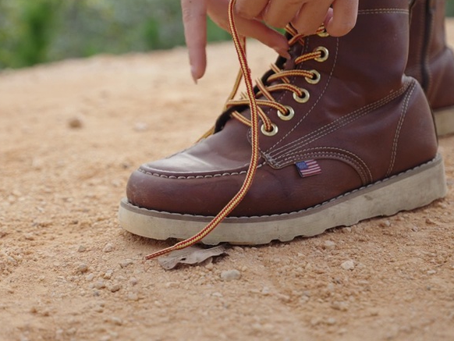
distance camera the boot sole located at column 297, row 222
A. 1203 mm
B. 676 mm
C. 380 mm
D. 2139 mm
B
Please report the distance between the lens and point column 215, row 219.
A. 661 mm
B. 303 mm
A
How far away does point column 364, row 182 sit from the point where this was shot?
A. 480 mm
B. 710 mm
B
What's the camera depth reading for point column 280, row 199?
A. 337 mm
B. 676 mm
B
